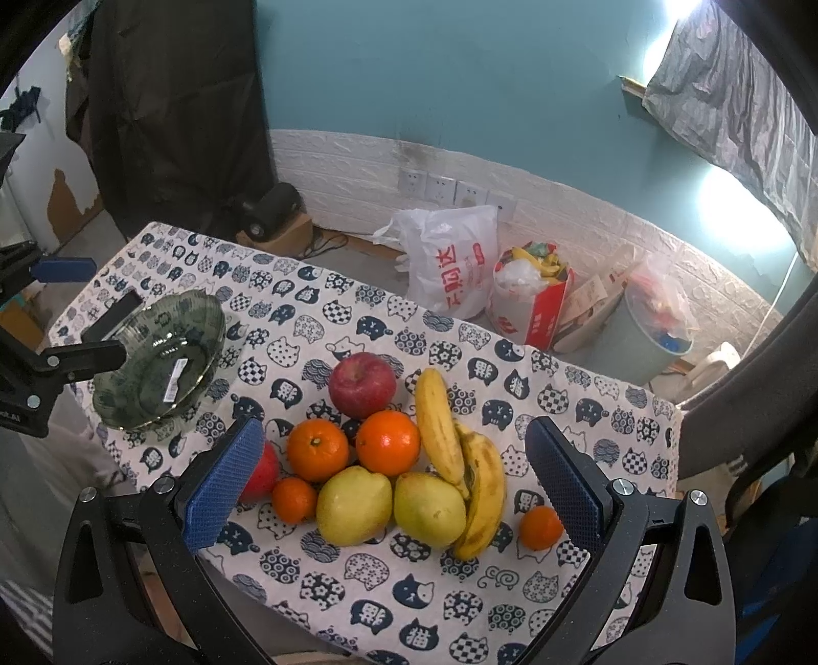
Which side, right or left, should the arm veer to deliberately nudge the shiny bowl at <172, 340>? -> left
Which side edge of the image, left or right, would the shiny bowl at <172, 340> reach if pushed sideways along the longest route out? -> right
